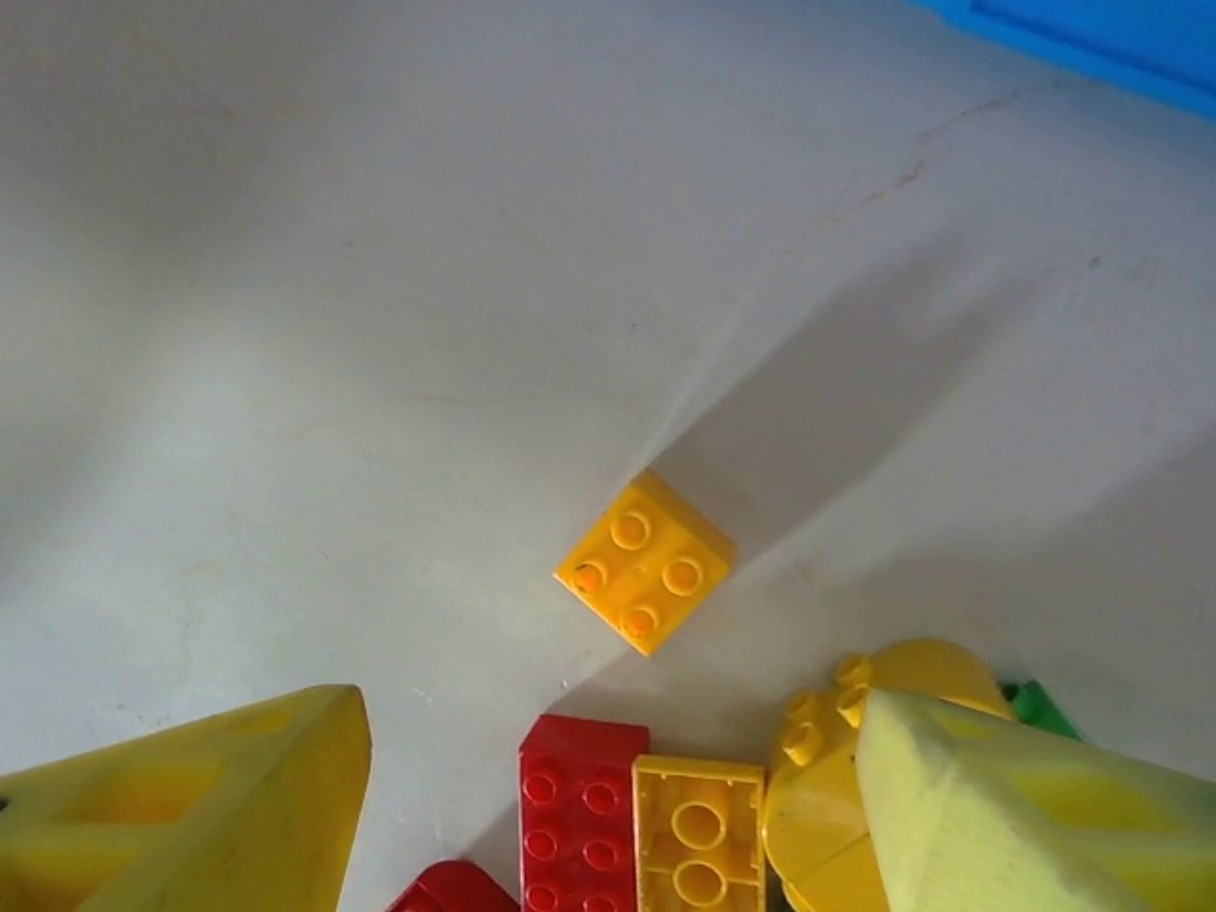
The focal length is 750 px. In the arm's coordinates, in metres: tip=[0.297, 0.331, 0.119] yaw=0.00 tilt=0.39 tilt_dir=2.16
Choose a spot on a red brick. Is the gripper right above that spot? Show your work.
Red brick: at (580, 808)
Spot straight below the gripper: (692, 552)
Offset right in the image ≈ -0.027 m
Offset up in the image ≈ -0.070 m
Image right, in the arm's axes = (cos(yaw), sin(yaw)) = (cos(0.00), sin(0.00)) = (1.000, 0.000)
Image up, in the arm's axes = (-sin(yaw), cos(yaw)) = (0.000, 1.000)
Move = offset right × image right + offset up × image up = -0.027 × (1.000, 0.000) + (-0.070) × (0.000, 1.000) = (-0.027, -0.070) m
New position = tip + move = (0.297, 0.331) + (-0.027, -0.070) = (0.270, 0.261) m
Length of the move = √((-0.027)² + (-0.070)²) = 0.075 m
Lined up (within 0.02 m)? 0.075 ≥ 0.02, so no
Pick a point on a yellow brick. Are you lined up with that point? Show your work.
Yellow brick: at (698, 836)
Spot straight below the gripper: (692, 552)
Offset right in the image ≈ 0.004 m
Offset up in the image ≈ -0.073 m
Image right, in the arm's axes = (cos(yaw), sin(yaw)) = (cos(0.00), sin(0.00)) = (1.000, 0.000)
Image up, in the arm's axes = (-sin(yaw), cos(yaw)) = (0.000, 1.000)
Move = offset right × image right + offset up × image up = 0.004 × (1.000, 0.000) + (-0.073) × (0.000, 1.000) = (0.004, -0.073) m
New position = tip + move = (0.297, 0.331) + (0.004, -0.073) = (0.301, 0.258) m
Length of the move = √(0.004² + (-0.073)²) = 0.073 m
Lined up (within 0.02 m)? 0.073 ≥ 0.02, so no
